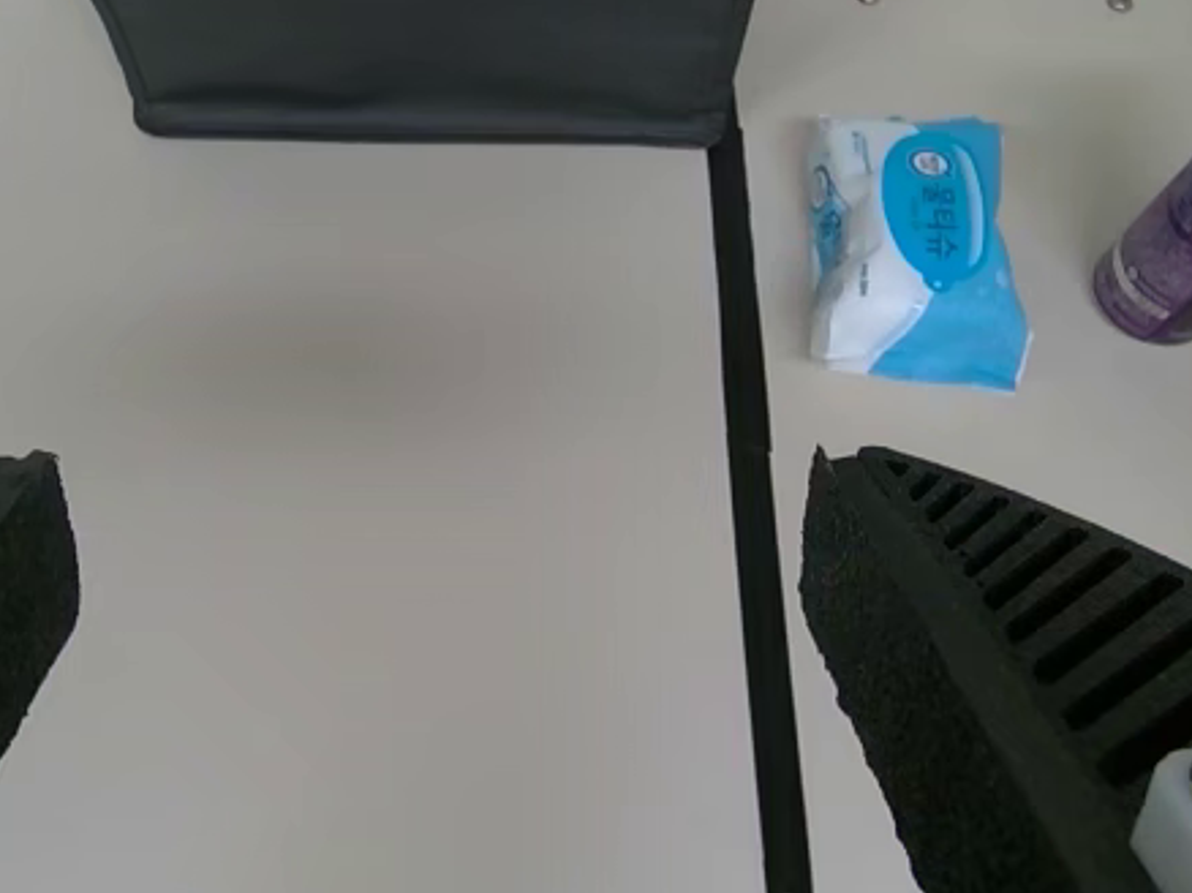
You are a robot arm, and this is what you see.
Set the gripper width for the wipes pack: how wide is it?

around 8.8 cm

